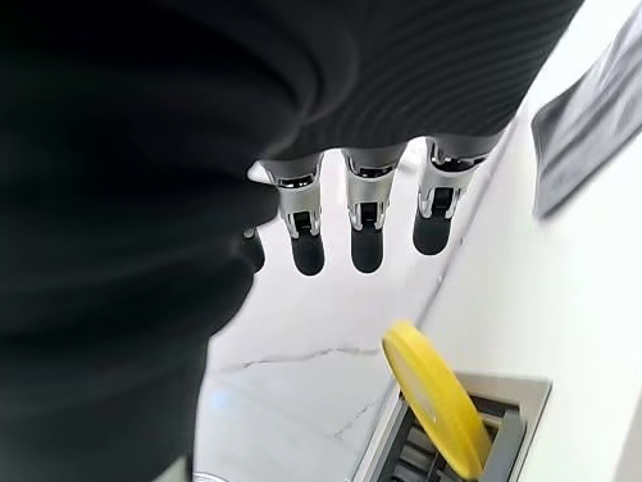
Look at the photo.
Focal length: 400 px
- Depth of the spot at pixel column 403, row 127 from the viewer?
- about 9.2 cm
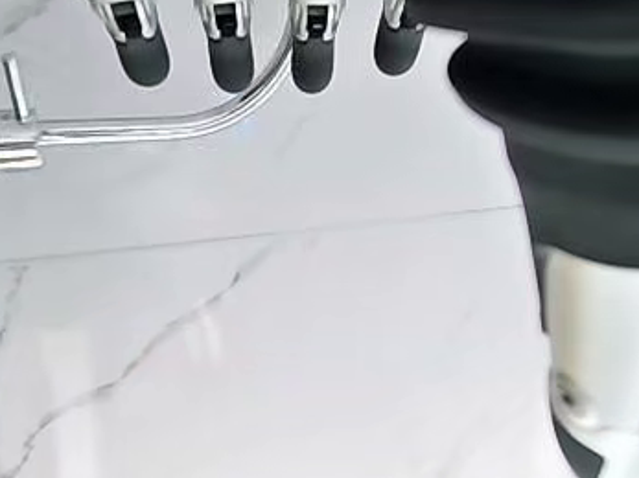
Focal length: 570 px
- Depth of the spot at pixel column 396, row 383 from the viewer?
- about 74.7 cm
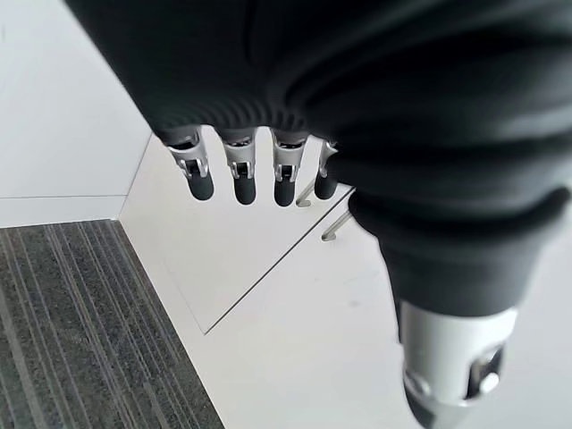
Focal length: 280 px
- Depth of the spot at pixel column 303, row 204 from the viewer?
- about 42.0 cm
